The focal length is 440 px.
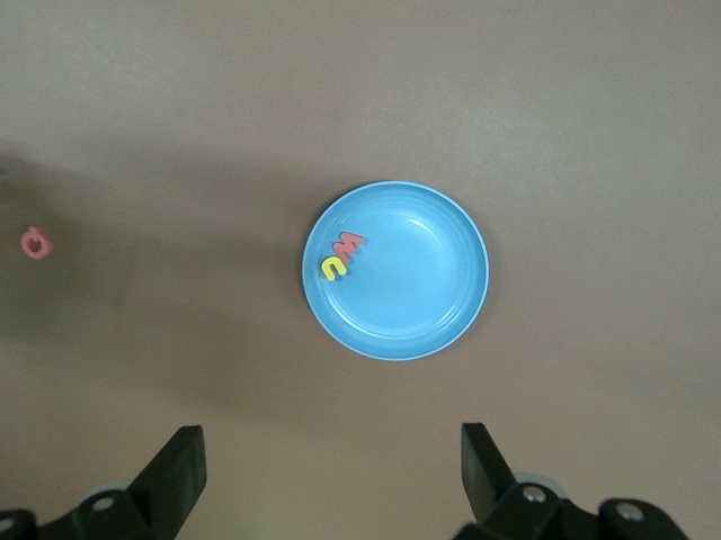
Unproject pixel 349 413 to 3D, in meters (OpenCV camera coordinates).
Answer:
(-0.016, 0.174, 0.535)

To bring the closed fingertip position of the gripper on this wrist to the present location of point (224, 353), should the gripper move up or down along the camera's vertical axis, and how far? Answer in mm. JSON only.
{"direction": "down", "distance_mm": 40}

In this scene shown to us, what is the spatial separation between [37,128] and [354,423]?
1.642ft

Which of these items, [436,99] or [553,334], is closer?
[436,99]

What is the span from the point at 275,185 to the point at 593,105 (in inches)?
13.15

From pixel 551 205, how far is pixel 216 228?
365mm

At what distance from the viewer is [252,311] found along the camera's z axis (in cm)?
51.4

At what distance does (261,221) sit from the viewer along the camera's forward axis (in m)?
0.487

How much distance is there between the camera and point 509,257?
0.470 m

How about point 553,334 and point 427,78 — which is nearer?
point 427,78

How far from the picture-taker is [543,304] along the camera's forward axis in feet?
1.573

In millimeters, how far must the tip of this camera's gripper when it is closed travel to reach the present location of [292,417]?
407

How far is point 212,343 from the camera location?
0.529m

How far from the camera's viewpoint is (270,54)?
44.4 cm

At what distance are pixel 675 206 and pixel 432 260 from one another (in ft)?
0.830

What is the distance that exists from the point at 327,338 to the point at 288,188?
0.177 m

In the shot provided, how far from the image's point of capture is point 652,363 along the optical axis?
0.484 m

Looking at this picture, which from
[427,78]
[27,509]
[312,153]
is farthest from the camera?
[27,509]

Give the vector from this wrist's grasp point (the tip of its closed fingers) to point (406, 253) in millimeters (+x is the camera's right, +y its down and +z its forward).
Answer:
(58, -79, 312)

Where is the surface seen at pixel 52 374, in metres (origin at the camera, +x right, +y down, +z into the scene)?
(-0.405, 0.134, 0.563)

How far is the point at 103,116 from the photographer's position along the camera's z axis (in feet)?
1.559

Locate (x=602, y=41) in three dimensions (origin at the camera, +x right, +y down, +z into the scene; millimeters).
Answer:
(229, -221, 413)

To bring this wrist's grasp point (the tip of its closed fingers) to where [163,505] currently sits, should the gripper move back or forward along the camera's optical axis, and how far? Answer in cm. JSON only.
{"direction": "back", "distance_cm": 4.6}

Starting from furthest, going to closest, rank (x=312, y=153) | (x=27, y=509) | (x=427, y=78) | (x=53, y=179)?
1. (x=27, y=509)
2. (x=53, y=179)
3. (x=312, y=153)
4. (x=427, y=78)

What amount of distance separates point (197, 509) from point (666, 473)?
0.600 metres

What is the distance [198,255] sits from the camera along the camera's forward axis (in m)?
0.504

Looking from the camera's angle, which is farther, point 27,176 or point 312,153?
point 27,176
